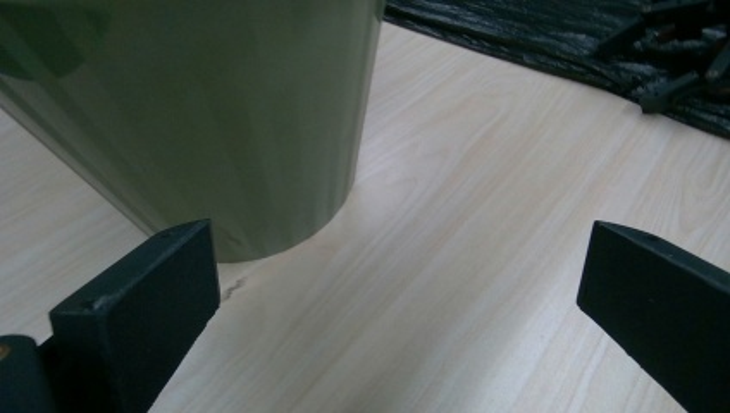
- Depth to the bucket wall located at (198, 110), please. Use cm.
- about 13.0 cm
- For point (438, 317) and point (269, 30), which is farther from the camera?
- point (438, 317)
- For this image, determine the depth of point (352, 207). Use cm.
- about 26.1 cm
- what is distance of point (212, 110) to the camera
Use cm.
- about 13.2 cm
